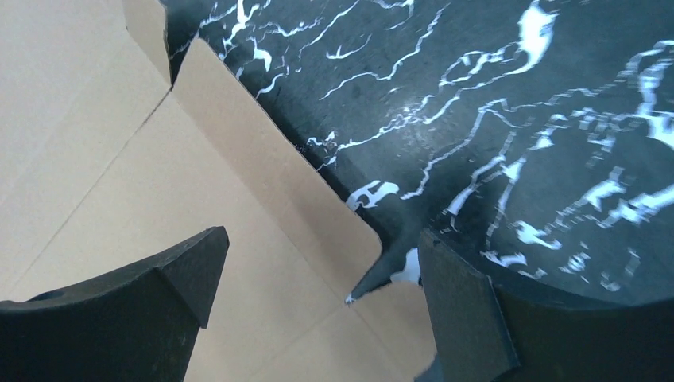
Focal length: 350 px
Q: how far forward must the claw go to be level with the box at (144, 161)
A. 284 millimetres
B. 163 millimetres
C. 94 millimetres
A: C
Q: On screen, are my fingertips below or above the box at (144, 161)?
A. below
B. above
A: A
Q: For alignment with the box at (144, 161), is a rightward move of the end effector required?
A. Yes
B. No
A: B
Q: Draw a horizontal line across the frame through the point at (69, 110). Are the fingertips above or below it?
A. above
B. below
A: B
